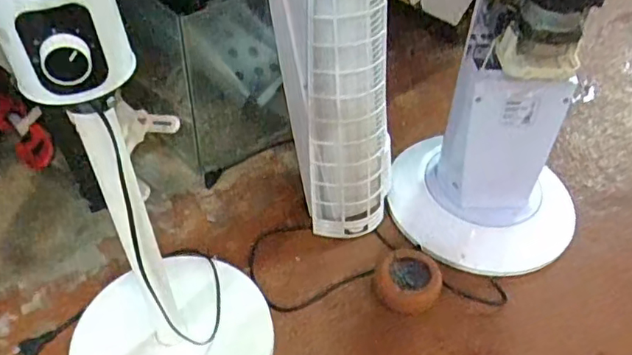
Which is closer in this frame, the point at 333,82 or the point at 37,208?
the point at 333,82

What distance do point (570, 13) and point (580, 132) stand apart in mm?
641

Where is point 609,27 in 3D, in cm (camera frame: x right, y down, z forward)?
(81.0, -41.4, 153.8)

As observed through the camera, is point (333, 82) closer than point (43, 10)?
No

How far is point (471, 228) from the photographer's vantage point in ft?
3.194

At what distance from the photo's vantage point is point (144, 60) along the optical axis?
114.5cm

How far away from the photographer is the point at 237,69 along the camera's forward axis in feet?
3.776

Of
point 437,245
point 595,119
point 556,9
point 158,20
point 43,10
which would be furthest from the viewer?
point 595,119

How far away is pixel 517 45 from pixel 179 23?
0.668m

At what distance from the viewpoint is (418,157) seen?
1.100 metres

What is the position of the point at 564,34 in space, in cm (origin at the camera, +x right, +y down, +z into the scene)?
(34.5, -19.9, 77.4)

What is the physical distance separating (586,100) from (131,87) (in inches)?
41.09

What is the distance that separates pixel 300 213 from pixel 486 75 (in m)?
0.401

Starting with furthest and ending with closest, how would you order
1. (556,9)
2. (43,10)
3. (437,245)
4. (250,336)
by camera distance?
(437,245) → (250,336) → (556,9) → (43,10)

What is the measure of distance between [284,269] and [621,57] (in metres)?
1.060

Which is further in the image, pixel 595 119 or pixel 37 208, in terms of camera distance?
pixel 595 119

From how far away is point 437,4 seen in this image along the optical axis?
3.772 feet

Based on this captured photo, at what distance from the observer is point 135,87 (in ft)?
3.771

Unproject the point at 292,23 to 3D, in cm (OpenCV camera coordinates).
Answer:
(-3.2, -21.5, 78.0)

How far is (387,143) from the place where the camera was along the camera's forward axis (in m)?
0.965

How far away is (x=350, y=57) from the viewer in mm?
803

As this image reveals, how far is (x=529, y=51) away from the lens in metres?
0.798

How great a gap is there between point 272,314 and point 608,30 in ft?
4.102
